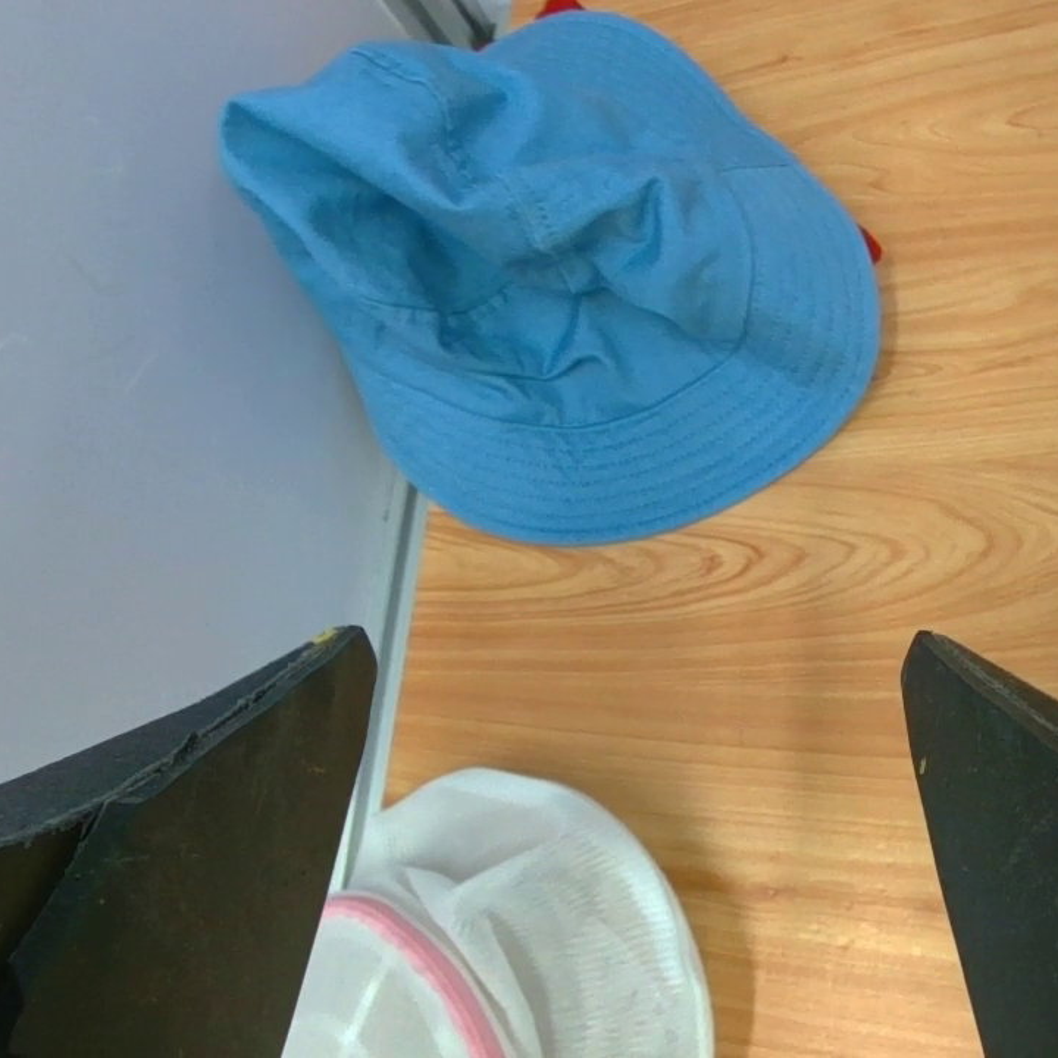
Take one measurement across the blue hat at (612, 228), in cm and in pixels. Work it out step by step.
Real span ≈ 20.5 cm
Edge pixels: (353, 376), (771, 138)
Span in the image = √((771 − 353)² + (376 − 138)²) = 481 px
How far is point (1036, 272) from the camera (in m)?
0.36
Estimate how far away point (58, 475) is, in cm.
33.7
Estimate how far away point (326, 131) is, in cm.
31.4
